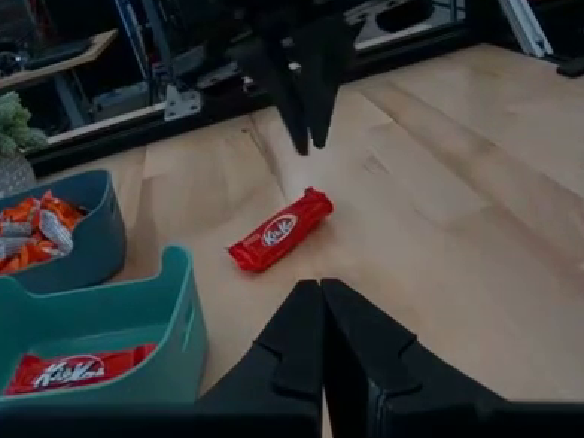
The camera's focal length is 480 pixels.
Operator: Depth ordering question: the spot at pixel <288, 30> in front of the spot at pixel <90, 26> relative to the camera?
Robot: yes
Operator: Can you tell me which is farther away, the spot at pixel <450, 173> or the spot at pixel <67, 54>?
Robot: the spot at pixel <67, 54>
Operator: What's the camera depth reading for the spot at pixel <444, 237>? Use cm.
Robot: about 32.6 centimeters
